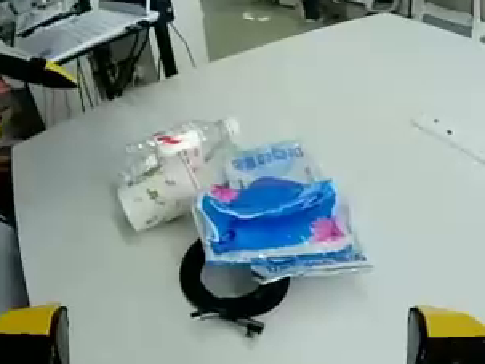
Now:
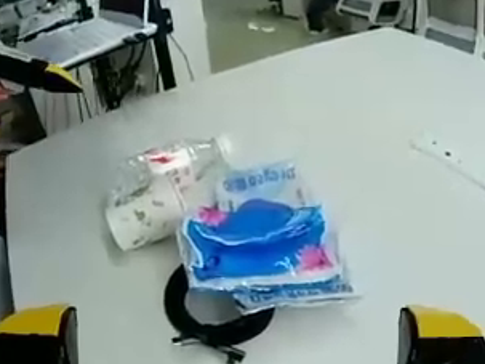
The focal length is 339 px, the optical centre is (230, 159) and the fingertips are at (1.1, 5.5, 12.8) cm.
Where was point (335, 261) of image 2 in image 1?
[346, 232]
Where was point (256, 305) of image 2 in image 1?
[274, 275]
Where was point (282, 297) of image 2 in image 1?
[298, 266]
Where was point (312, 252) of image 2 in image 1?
[324, 224]
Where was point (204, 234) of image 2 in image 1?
[219, 209]
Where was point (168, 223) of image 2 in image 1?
[182, 202]
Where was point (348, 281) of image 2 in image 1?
[360, 251]
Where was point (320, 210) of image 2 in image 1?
[331, 184]
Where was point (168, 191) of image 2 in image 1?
[181, 170]
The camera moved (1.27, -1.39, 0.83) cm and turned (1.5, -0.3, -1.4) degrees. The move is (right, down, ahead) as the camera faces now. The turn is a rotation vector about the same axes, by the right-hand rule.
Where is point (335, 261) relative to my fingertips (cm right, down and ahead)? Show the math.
Match in image 1: (346, 232)
Lens distortion: too large to triangulate
Estimated depth ≈ 28.2 cm
Right of the camera ≈ 9.4 cm
Down from the camera ≈ 9.2 cm
Offset = (right, down, depth) - fingertips = (9.4, 9.2, 28.2) - (1.1, 5.5, 12.8) = (8.3, 3.7, 15.4) cm
Would the fingertips close on that exact spot? no
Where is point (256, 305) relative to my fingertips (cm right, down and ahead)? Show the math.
Match in image 1: (274, 275)
Lens distortion: too large to triangulate
Estimated depth ≈ 24.1 cm
Right of the camera ≈ 2.1 cm
Down from the camera ≈ 11.2 cm
Offset = (right, down, depth) - fingertips = (2.1, 11.2, 24.1) - (1.1, 5.5, 12.8) = (1.0, 5.7, 11.3) cm
Would the fingertips close on that exact spot? no
